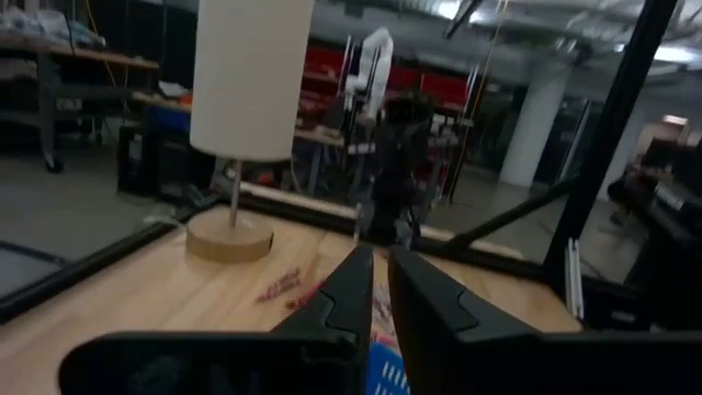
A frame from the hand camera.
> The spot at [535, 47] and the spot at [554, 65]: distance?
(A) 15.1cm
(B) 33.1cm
(B)
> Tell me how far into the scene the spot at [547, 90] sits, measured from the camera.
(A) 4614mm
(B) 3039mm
(A)
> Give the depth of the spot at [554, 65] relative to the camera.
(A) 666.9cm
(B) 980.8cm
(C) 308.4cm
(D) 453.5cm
(D)
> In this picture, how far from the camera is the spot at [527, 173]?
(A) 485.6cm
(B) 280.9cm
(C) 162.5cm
(A)
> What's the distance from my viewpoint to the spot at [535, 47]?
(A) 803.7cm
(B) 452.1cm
(B)
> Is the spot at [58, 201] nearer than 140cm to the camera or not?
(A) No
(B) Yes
(A)
